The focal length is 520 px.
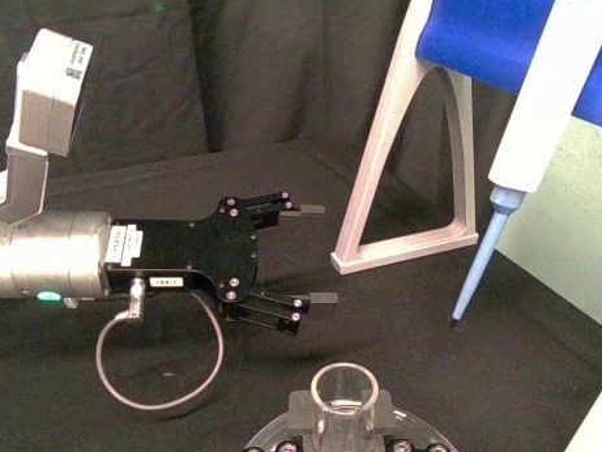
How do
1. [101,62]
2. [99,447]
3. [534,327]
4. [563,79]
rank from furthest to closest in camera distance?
[101,62] → [534,327] → [99,447] → [563,79]

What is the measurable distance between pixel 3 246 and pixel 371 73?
1.992 feet

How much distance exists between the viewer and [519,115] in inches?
11.49

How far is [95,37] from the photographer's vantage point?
635 mm

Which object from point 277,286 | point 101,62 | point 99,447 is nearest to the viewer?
point 99,447

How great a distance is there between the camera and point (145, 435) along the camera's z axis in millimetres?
345

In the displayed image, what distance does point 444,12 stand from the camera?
0.399m

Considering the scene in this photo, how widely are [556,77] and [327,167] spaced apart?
0.458m

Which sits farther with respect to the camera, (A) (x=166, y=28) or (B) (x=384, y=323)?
(A) (x=166, y=28)

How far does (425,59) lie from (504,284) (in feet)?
0.743

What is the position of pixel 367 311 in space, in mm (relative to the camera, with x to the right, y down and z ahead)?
(60, 78, 464)

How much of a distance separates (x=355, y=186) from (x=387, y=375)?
18.1 cm

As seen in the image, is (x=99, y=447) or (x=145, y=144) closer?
(x=99, y=447)

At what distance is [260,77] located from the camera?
0.747m

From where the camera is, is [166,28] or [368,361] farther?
[166,28]

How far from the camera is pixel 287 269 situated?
51.6 cm

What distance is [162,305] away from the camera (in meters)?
0.462

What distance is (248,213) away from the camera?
14.36 inches

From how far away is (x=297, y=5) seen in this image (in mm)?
708

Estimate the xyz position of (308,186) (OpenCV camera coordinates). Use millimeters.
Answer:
(10, -52, 676)

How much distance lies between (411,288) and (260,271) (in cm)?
14.9

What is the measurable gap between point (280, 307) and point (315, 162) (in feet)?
1.415

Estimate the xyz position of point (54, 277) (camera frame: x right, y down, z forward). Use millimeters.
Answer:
(-152, 32, 314)
